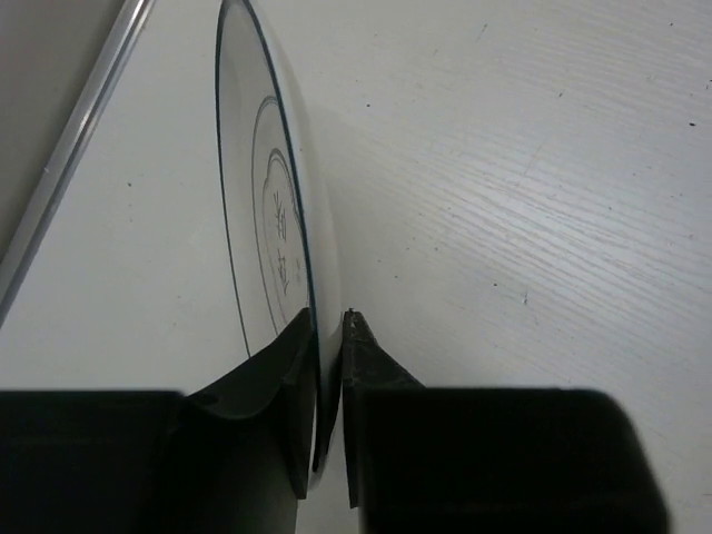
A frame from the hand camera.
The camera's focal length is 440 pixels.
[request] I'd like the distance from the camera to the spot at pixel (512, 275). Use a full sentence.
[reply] The camera is separated from the spot at pixel (512, 275) by 22.2 cm.
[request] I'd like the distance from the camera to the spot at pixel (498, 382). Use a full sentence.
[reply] The camera is separated from the spot at pixel (498, 382) by 22.1 cm.
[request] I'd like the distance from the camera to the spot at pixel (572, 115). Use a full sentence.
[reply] The camera is separated from the spot at pixel (572, 115) by 22.0 cm.
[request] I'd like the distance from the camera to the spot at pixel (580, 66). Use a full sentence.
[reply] The camera is separated from the spot at pixel (580, 66) by 22.1 cm.
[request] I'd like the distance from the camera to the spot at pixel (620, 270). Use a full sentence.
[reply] The camera is separated from the spot at pixel (620, 270) by 21.1 cm.
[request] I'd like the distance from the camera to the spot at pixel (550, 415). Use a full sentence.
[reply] The camera is separated from the spot at pixel (550, 415) by 3.2 cm.
